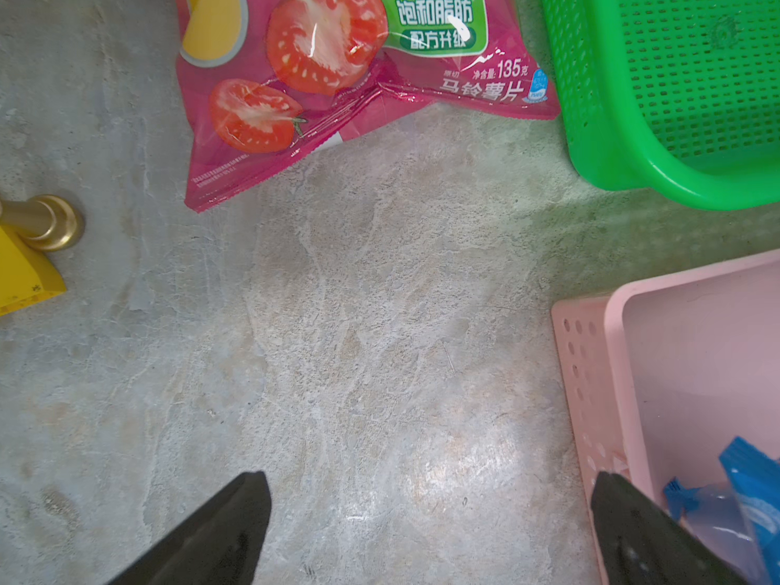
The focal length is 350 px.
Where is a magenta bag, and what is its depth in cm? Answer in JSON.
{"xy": [321, 46], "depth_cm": 15.2}
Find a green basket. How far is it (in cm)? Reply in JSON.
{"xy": [755, 79], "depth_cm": 29.3}
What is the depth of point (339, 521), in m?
0.229
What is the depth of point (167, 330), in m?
0.216
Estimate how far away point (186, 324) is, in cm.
21.8
